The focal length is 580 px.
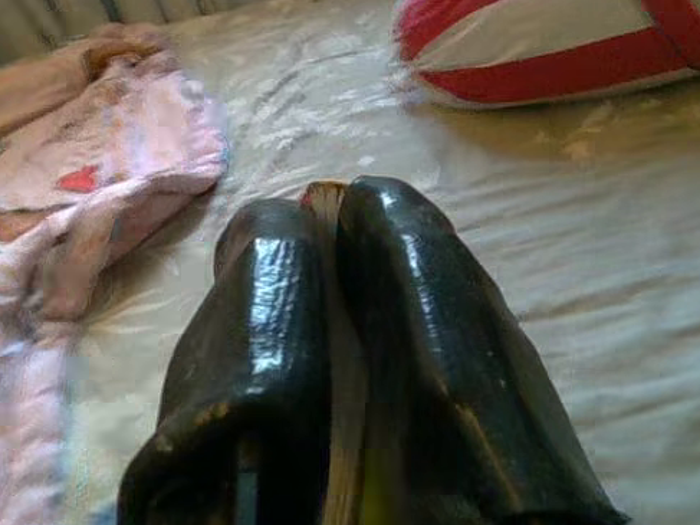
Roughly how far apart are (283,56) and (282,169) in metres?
0.380

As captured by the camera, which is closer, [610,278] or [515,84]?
[610,278]

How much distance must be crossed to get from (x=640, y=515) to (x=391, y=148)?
19.67 inches

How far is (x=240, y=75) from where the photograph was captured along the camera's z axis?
100.1cm

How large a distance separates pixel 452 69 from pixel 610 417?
17.85 inches

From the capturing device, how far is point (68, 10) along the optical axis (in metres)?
1.255

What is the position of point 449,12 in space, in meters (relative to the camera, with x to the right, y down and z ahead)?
(0.119, -0.302, 0.685)

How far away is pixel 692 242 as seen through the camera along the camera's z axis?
55.0cm

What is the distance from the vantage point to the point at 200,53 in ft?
3.652

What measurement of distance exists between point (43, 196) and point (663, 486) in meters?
0.771

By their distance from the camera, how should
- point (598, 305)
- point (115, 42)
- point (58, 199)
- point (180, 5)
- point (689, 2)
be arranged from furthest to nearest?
point (180, 5) > point (115, 42) > point (58, 199) > point (689, 2) > point (598, 305)

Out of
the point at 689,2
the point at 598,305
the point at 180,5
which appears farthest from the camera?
the point at 180,5

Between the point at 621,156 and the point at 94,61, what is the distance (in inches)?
35.05

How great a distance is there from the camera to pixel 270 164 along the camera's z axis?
0.768 metres

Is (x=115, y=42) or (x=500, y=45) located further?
(x=115, y=42)

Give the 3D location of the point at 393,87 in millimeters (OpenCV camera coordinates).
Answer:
(63, -266, 864)

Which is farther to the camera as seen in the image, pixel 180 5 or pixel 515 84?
pixel 180 5

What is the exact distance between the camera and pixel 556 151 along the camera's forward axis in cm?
68.9

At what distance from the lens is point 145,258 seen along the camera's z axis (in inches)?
25.86

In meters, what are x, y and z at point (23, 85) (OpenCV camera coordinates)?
(-0.594, -0.321, 0.988)

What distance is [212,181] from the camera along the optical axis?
0.724m

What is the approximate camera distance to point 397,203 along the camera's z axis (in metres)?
0.079

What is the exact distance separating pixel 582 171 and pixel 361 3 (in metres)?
0.709
